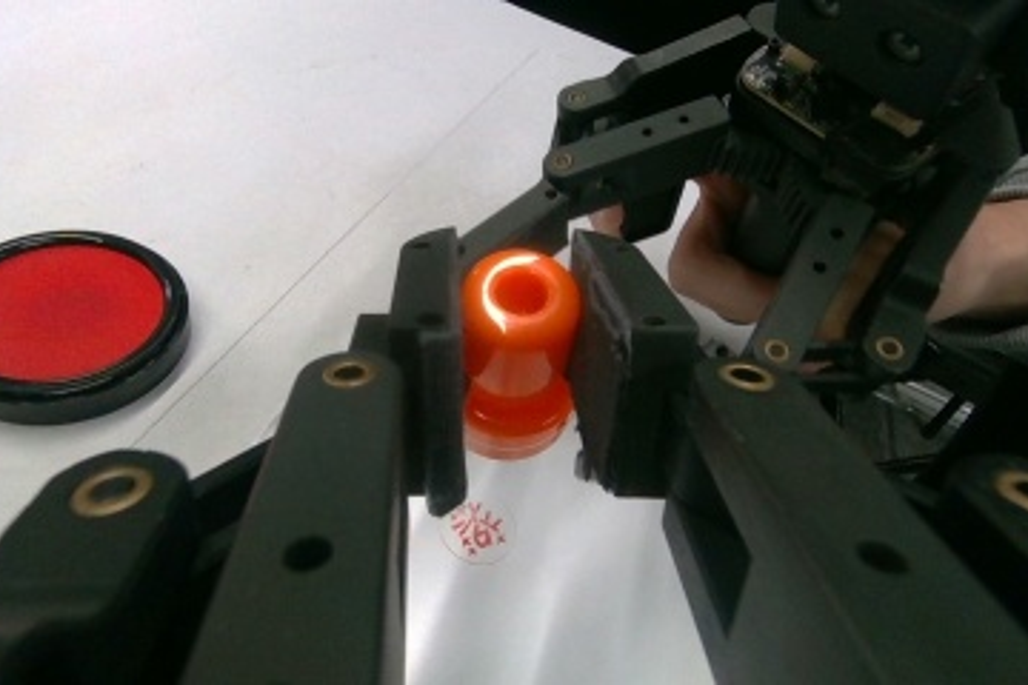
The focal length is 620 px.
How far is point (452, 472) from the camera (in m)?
0.086
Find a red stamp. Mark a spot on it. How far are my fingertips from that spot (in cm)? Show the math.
Where the fingertips would meet: at (498, 315), depth ≈ 10.8 cm
Red stamp: at (478, 535), depth ≈ 18.3 cm
Ahead = object depth − fingertip depth = 18.3 − 10.8 = 7.5 cm
Right of the fingertips ≈ -0.3 cm
Down from the fingertips ≈ 6.1 cm
Straight-line distance = √(ahead² + right² + down²) = √(7.5² + (-0.3)² + 6.1²) = 9.7 cm
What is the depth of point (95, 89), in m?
0.274
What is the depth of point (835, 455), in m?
0.063
